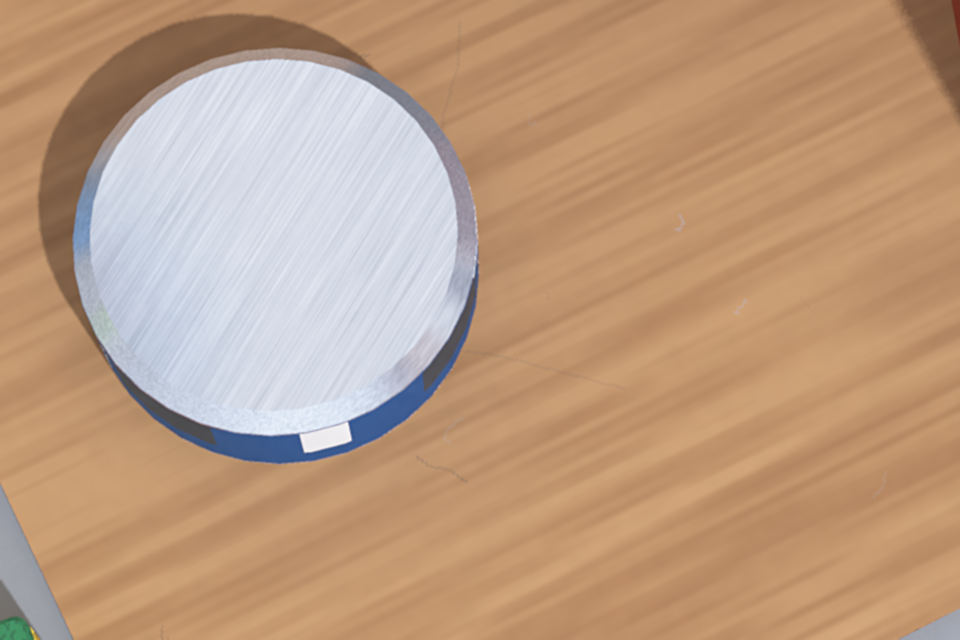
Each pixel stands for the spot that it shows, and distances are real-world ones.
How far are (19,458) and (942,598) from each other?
7.89 inches

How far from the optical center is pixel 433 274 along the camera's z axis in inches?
26.77

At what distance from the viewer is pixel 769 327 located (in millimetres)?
713

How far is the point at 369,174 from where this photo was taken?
686 millimetres

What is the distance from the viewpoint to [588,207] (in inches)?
28.36

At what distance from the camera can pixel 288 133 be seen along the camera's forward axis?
27.12 inches

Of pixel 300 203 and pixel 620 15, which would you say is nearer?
pixel 300 203

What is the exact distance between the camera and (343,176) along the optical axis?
68.6 cm

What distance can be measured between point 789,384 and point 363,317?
98mm

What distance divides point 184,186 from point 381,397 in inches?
2.42

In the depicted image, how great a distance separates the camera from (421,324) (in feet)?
2.222

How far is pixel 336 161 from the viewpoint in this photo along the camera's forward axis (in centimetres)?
68.7

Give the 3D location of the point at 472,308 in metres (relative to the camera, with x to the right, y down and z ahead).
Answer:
(-0.002, -0.002, 0.702)

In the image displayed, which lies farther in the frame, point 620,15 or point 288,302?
point 620,15

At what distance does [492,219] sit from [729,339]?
0.059 metres

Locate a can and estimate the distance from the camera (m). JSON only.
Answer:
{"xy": [278, 255], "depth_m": 0.682}

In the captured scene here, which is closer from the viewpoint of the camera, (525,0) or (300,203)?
(300,203)

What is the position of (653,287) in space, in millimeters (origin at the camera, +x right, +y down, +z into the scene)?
(38, -7, 715)
